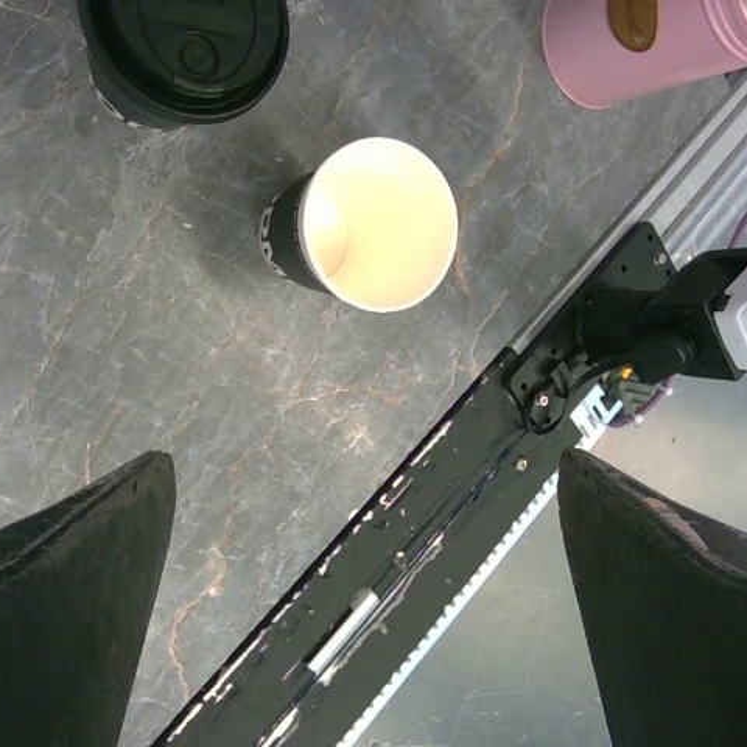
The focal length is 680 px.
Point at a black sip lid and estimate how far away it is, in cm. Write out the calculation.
Position in the image: (189, 55)
Edge pixels: (91, 64), (282, 64)
Apparent size = 282 - 91 = 191 px
Actual size ≈ 8.2 cm
Depth = focal length * actual size / apparent size = 680 * 8.2 / 191 = 29.2 cm
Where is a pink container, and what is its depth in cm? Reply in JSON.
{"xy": [697, 39], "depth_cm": 41.5}
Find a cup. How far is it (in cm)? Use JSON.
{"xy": [358, 226], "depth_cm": 42.8}
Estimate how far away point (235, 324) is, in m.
0.426
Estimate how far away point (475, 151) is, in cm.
49.3
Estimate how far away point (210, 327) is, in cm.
41.9
